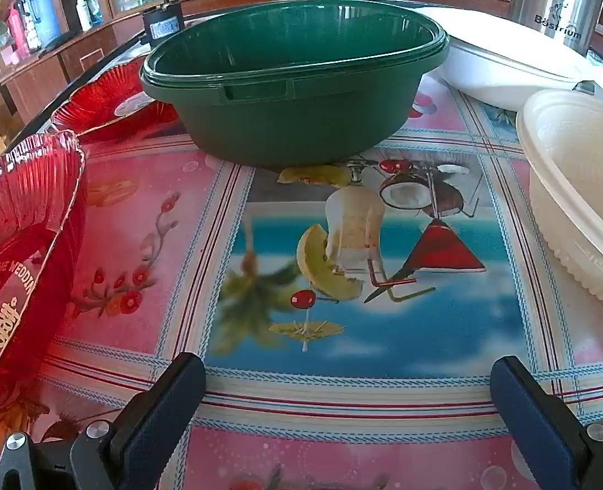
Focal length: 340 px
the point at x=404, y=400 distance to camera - 10.0 cm
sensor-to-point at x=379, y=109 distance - 14.2 cm
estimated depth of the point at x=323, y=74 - 11.2 cm
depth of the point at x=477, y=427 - 9.0 cm
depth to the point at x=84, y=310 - 13.6 cm
